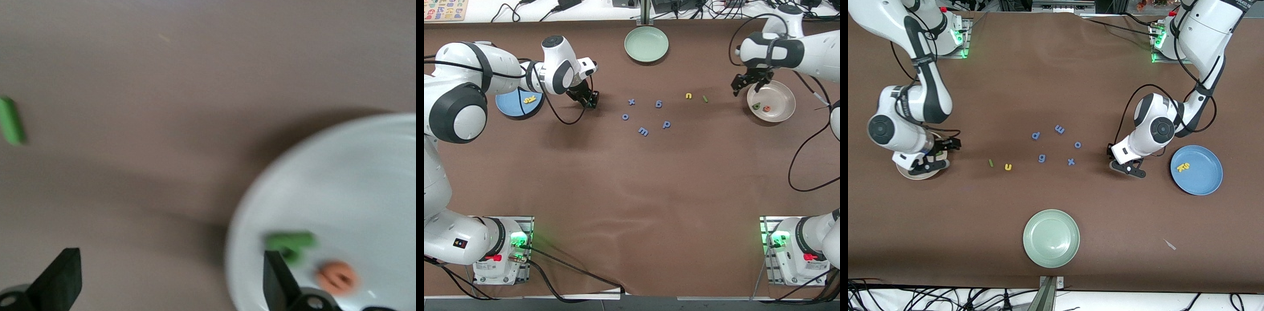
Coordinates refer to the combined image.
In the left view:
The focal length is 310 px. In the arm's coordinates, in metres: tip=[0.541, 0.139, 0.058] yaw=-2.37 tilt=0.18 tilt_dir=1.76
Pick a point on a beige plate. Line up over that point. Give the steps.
Beige plate: at (385, 176)
Where the gripper would land: (187, 205)
Gap right in the picture ≈ 0.130 m
Gap up in the picture ≈ 0.027 m
Picture right, in the arm's axes = (cos(yaw), sin(yaw)) = (cos(-2.37), sin(-2.37)) = (-0.717, -0.697)
Picture up, in the arm's axes = (-sin(yaw), cos(yaw)) = (0.697, -0.717)
Move = gap right × picture right + gap up × picture up = 0.130 × (-0.717, -0.697) + 0.027 × (0.697, -0.717) = (-0.074, -0.110) m
Goal = tip + move = (0.541, 0.139) + (-0.074, -0.110) = (0.467, 0.029) m
Length of the move = √((-0.074)² + (-0.110)²) = 0.133 m
Lined up to begin with (within 0.02 m)? 0.133 ≥ 0.02, so no
